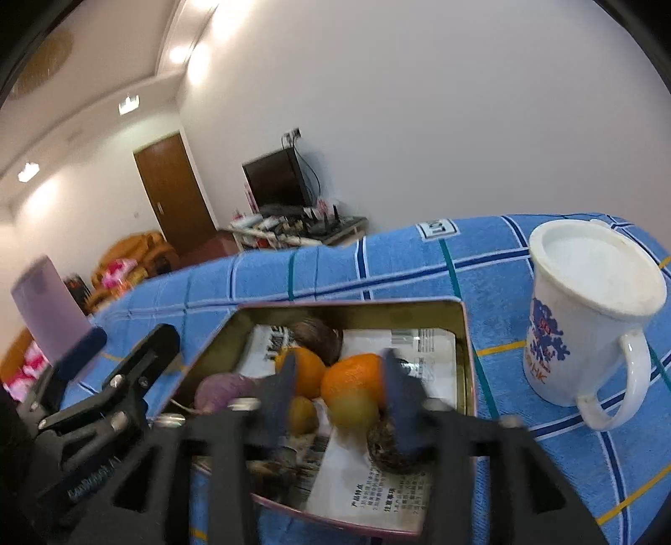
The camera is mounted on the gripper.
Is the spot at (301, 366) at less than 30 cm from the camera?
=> Yes.
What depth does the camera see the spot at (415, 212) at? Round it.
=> 124 cm.
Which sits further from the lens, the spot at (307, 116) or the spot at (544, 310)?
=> The spot at (307, 116).
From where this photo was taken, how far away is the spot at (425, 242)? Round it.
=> 22 cm.
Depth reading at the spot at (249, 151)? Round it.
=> 205 cm.
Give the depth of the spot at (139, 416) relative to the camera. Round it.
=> 6 cm.
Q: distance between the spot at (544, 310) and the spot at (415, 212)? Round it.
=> 124 cm.
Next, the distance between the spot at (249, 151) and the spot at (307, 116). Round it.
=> 96 cm.
